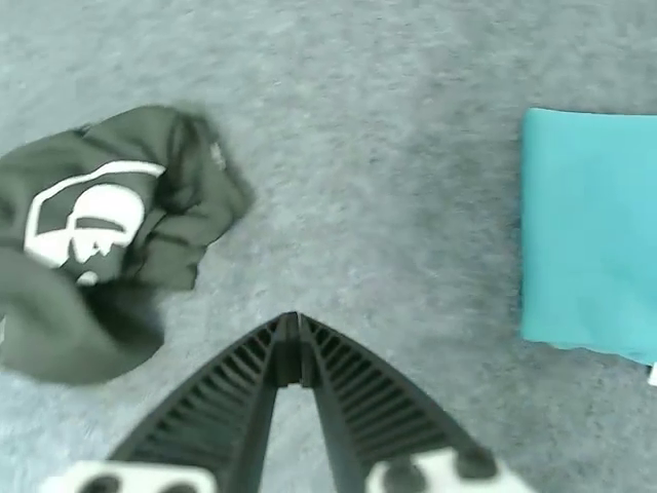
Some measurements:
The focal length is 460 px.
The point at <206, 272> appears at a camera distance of 0.31 m.
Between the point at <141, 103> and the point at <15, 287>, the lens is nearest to the point at <15, 287>.
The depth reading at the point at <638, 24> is 0.30 m.
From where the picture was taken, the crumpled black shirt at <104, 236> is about 0.27 m away.
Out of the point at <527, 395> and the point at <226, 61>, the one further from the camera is the point at <226, 61>.
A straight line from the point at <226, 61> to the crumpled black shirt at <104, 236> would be 0.15 m long.
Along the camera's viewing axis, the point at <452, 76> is 0.31 m out.
